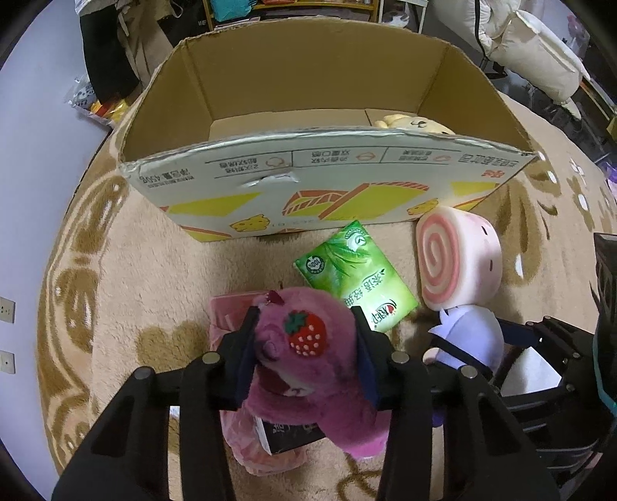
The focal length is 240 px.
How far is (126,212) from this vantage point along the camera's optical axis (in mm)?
194

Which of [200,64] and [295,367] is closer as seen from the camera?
[295,367]

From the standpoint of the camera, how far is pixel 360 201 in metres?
0.144

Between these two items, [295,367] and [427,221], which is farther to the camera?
[427,221]

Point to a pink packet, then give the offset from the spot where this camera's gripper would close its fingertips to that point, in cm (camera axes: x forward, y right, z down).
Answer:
[228,312], offset (1.4, -4.9, 0.5)

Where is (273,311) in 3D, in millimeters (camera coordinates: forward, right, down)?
(101, -14, 26)

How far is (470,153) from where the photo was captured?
0.093m

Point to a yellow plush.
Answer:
(413, 125)

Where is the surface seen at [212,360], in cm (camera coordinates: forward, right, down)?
(7.3, -3.3, 3.9)

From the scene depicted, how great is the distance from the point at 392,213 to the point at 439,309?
7.9 centimetres

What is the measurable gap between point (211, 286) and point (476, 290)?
194 mm

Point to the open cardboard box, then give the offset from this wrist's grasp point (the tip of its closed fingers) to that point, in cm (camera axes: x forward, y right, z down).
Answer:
(328, 185), offset (-1.0, 1.2, -6.9)

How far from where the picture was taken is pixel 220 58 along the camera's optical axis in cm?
14.2

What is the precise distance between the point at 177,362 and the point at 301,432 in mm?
107

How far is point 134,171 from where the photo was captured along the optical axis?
0.260 feet

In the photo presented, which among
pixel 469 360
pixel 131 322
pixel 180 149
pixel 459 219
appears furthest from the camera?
pixel 131 322

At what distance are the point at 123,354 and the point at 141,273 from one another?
0.077 m

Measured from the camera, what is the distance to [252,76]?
0.171 m

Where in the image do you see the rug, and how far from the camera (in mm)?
(127, 293), 169 mm

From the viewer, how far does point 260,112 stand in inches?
8.59

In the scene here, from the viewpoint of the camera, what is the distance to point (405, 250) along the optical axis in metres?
0.184
